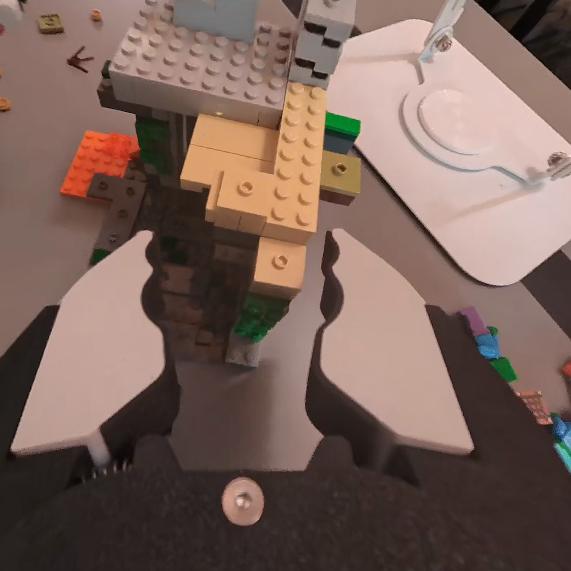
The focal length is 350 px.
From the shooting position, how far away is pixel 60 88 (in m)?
0.211

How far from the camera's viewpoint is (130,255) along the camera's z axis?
0.104 metres

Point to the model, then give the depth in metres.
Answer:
(245, 181), 0.105 metres

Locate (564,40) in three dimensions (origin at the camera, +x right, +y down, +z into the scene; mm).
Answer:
(1275, -1158, 1703)

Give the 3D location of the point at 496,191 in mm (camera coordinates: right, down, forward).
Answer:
(148, -71, 268)

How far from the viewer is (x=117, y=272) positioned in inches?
3.79

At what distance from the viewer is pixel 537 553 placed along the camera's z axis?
5.6cm

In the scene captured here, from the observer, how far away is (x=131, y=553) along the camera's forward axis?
46mm

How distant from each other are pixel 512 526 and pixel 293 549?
0.033 meters

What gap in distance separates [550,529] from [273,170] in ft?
0.341

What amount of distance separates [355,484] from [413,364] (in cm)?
3.2

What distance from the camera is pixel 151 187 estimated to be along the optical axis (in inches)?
7.61

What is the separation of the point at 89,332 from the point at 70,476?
0.106 ft

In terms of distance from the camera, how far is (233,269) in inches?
7.41

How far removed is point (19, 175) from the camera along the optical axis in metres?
0.186
